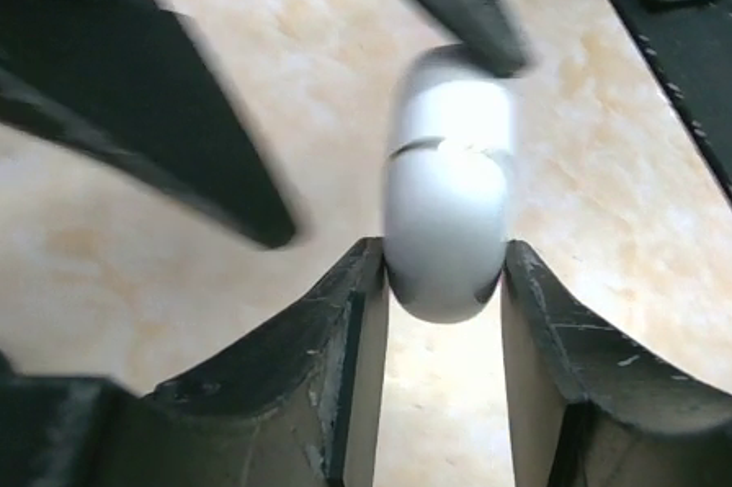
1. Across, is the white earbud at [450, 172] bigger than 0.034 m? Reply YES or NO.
NO
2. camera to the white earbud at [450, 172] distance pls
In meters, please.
0.111 m
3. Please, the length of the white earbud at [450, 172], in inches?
1.9 in
